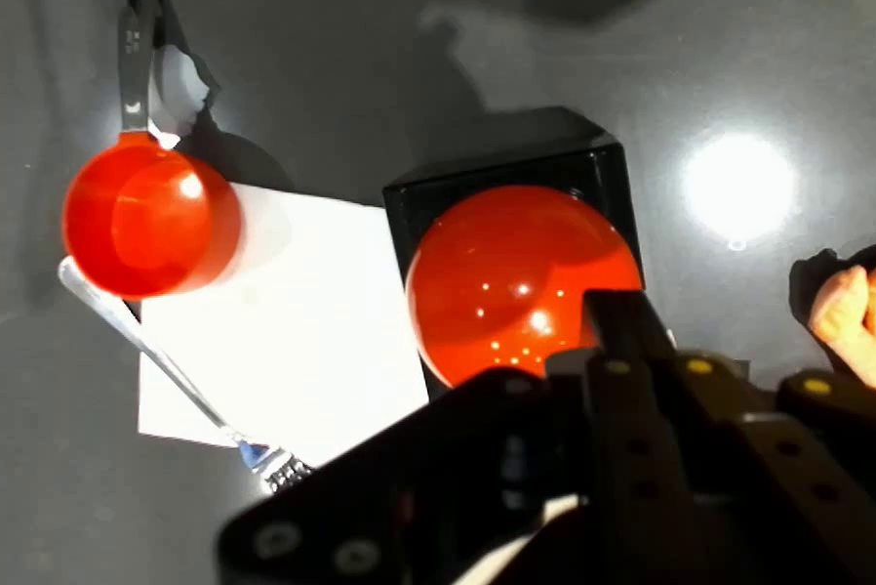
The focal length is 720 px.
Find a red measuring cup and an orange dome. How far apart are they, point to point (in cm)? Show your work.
Red measuring cup: at (150, 221), depth ≈ 36.7 cm
Orange dome: at (505, 269), depth ≈ 25.2 cm
Difference in the image plane ≈ 18.2 cm
Depth difference = 36.7 − 25.2 = 11.5 cm
Distance = √(difference in the image plane² + depth difference²) = √(18.2² + 11.5²) = 21.5 cm
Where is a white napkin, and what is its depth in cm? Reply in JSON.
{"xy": [296, 323], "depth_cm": 37.7}
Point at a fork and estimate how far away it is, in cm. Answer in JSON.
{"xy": [160, 356], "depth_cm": 39.1}
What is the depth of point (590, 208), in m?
0.265
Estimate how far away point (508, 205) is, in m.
0.260
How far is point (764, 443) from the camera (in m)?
0.098
